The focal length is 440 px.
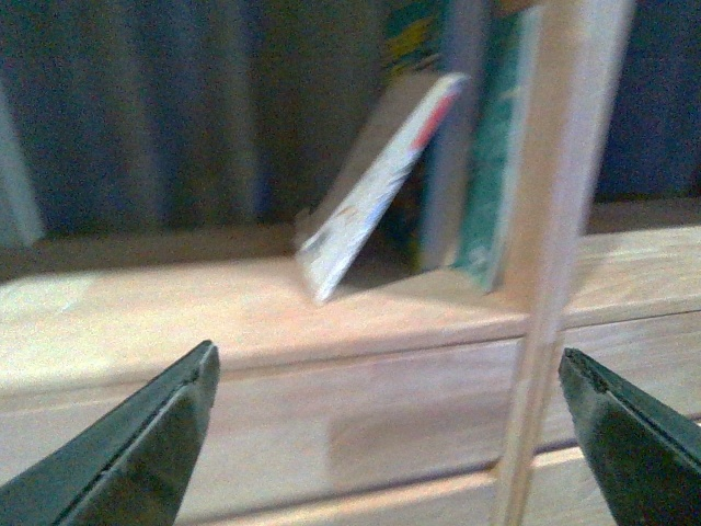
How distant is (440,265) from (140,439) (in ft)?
1.206

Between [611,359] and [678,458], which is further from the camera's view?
[611,359]

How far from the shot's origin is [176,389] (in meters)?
0.081

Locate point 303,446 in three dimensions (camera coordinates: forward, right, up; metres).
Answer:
(0.352, -0.037, -0.143)

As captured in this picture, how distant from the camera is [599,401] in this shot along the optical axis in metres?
0.086

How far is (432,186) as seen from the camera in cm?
37.6

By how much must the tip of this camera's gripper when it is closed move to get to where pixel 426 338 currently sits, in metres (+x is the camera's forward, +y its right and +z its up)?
(0.239, 0.051, -0.032)

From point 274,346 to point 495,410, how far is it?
0.203 m

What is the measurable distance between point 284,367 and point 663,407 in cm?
27.1

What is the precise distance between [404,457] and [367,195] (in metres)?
0.226

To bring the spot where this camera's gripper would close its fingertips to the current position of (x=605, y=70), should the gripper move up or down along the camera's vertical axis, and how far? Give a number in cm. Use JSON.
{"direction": "up", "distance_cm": 15.0}

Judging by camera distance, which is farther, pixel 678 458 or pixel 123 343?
pixel 123 343

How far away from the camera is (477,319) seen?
0.347 meters

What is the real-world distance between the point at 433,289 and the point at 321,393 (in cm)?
13.2

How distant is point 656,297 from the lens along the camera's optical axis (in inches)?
13.97

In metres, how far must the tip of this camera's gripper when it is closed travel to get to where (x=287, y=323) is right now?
0.250

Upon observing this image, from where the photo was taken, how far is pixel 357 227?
344mm

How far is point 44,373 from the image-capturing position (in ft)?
0.969

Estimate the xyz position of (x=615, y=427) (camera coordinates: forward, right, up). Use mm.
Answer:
(83, 51, -30)

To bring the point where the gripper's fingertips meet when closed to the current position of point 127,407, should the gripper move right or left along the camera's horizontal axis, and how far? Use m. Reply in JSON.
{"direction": "left", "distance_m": 0.048}

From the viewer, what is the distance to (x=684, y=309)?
360 millimetres

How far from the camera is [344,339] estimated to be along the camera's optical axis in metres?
0.328

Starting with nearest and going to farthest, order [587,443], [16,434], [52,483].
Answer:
[52,483] → [587,443] → [16,434]

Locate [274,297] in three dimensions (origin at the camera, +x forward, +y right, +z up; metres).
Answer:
(0.377, -0.065, -0.024)

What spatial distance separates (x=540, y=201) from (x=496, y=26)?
5.28 inches

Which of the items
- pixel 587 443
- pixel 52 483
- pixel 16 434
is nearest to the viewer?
pixel 52 483

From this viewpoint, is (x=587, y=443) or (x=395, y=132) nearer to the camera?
(x=587, y=443)
